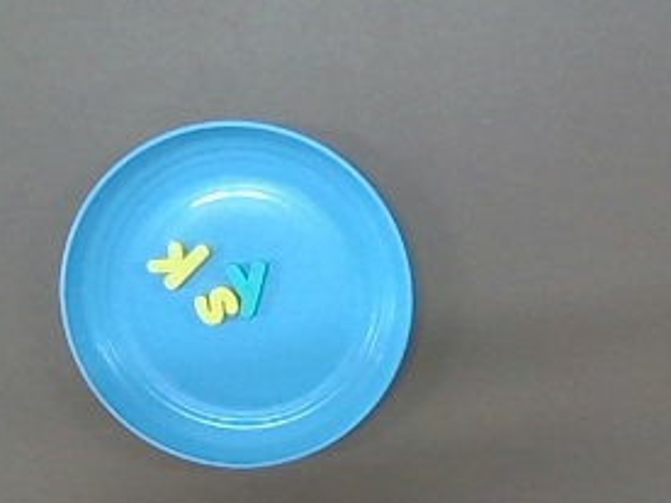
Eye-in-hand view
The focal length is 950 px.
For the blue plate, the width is 199 millimetres.
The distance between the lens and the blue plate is 556 millimetres.
